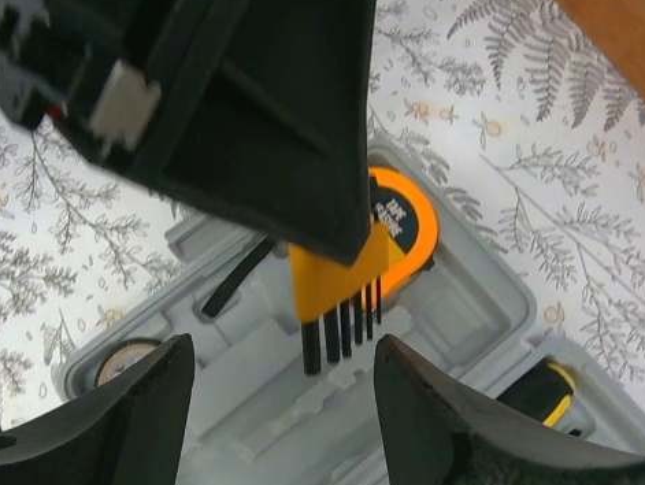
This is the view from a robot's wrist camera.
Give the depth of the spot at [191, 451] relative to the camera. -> ~9.5in
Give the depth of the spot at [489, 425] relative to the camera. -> ~3.3in
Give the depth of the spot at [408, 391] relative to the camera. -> ~4.2in
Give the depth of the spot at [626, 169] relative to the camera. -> ~12.0in
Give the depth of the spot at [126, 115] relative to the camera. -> ~2.9in
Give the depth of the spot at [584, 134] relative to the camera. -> ~12.3in
